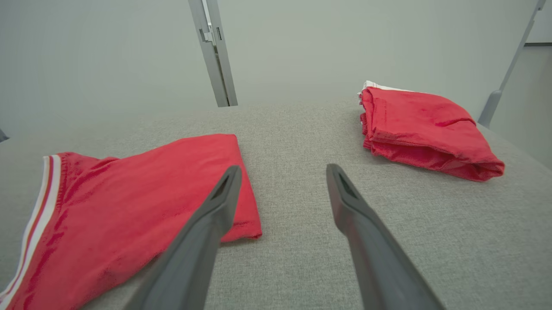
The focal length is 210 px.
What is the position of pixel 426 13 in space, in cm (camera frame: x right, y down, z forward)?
(45.7, -42.3, 61.5)

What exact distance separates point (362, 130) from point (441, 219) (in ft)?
0.496

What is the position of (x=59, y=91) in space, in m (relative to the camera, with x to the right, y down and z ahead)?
(-0.806, -0.235, 0.761)

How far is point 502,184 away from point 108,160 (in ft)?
1.534

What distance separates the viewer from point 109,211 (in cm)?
19.9

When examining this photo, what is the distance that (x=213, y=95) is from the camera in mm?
769

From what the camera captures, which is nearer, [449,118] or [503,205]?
[503,205]

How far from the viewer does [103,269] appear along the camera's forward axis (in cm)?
16.0

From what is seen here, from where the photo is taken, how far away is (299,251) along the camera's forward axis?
18.7cm

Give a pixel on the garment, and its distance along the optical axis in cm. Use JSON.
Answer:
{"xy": [142, 193], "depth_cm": 20.9}

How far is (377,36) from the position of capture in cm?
65.6

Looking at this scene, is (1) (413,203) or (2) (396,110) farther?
(2) (396,110)

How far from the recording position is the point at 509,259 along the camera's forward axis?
0.167 meters

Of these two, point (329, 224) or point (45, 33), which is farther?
point (45, 33)

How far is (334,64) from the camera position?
70.5 cm

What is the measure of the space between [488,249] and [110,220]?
0.336 meters

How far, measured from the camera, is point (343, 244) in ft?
0.618

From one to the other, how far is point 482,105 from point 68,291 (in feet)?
3.857
